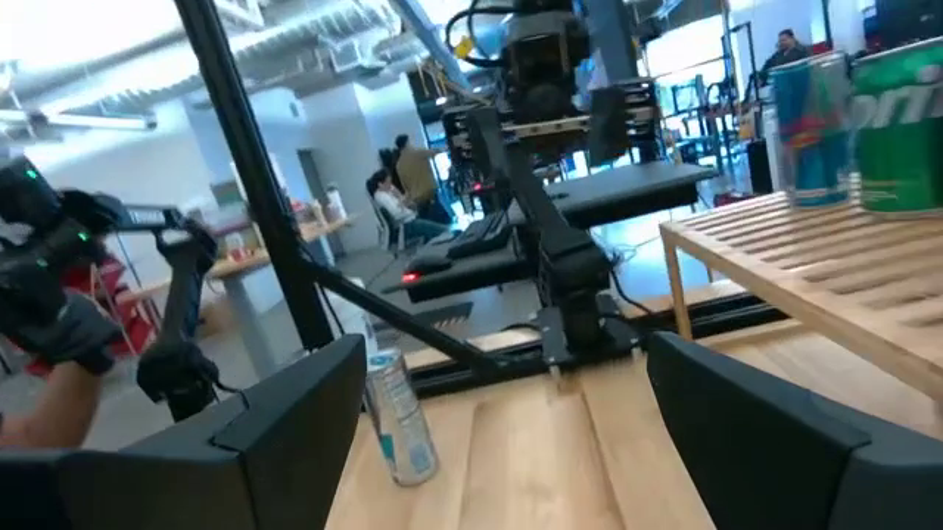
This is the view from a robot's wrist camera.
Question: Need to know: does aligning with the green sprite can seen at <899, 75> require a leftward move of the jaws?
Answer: No

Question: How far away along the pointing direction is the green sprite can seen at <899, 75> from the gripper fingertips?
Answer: ~260 millimetres

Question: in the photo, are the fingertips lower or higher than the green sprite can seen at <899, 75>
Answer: Lower

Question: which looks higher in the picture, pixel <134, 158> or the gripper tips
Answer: Pixel <134, 158>

